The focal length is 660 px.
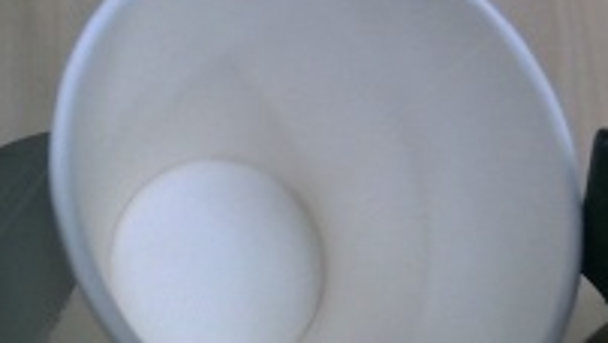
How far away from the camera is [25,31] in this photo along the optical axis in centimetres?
17.9

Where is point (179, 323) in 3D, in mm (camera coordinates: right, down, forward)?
(-28, 34, 149)

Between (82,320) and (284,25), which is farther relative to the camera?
(82,320)

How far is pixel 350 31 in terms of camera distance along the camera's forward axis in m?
0.104

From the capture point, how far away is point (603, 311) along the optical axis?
19.9 cm

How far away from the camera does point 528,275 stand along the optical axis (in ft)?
0.310

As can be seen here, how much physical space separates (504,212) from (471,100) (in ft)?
0.057

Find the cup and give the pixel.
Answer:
(308, 203)

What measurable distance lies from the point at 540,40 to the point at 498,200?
0.129m

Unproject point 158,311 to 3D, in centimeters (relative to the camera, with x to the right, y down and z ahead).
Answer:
(-3.3, 3.2, 15.0)

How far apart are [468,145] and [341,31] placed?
0.089 feet

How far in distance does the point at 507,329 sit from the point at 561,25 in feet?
0.496

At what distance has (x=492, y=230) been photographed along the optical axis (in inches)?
3.97

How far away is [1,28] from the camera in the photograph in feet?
0.585

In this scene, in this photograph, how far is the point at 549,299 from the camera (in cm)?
9.0

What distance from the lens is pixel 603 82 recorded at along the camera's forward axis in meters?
0.214
